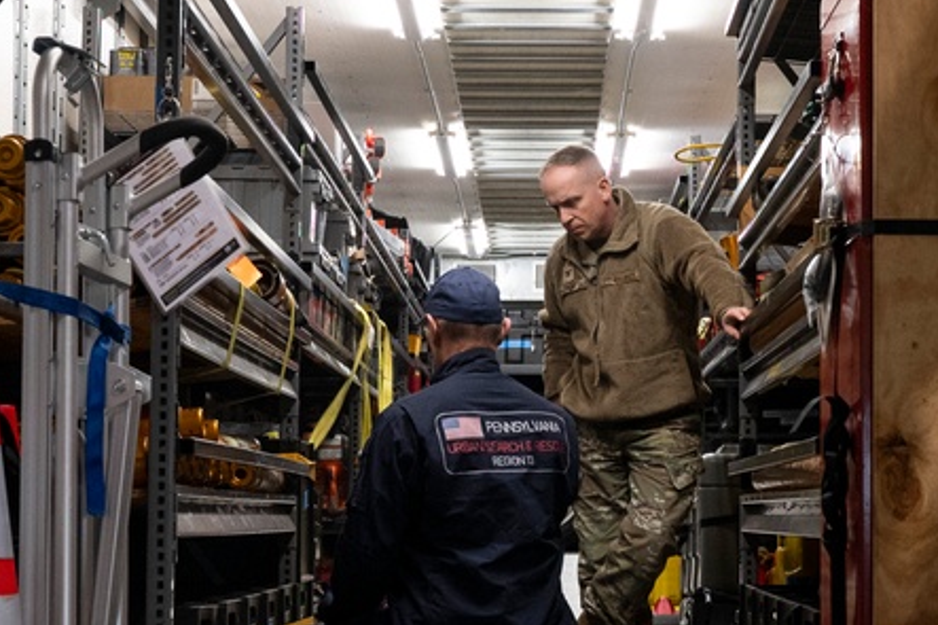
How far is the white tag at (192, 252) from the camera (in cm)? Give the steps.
Endpoints: (136, 276), (231, 214)
Real size ≈ 24.1 cm
Size in pixels = √((231 - 136)² + (276 - 214)²) = 113 px
Focal length ≈ 1750 px
Distance from the camera = focal length × real size / size in pixels = 1750 × 24.1 / 113 = 373.2 cm
